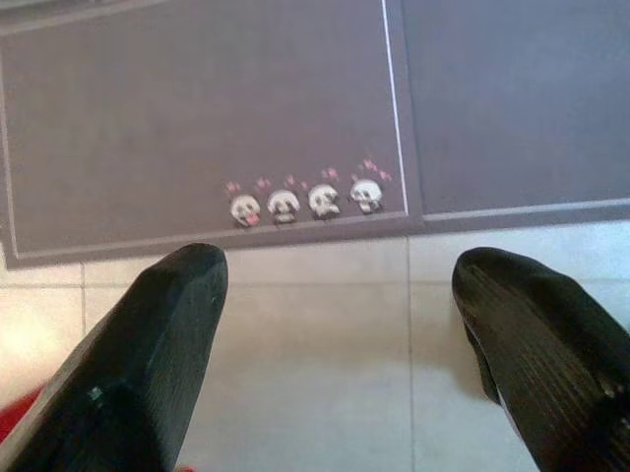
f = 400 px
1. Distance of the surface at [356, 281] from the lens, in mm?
645 millimetres
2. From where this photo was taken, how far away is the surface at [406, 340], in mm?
631 millimetres
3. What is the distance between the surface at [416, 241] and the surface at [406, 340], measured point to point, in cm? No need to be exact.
16 centimetres
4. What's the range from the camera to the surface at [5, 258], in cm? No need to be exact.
79 centimetres
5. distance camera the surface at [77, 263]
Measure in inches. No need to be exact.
30 inches
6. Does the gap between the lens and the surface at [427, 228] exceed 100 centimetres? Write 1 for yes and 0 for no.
0
